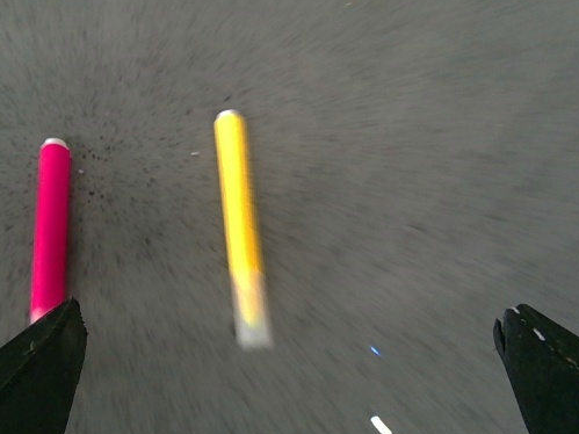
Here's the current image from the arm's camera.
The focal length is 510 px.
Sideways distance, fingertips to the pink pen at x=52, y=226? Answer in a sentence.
Seen from the wrist camera, the pink pen at x=52, y=226 is offset from the fingertips by 11.0 cm left.
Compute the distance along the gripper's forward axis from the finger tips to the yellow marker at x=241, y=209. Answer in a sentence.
The remaining forward travel before the fingers are even with the yellow marker at x=241, y=209 is 16.2 cm.
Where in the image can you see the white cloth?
I don't see any white cloth in this image.
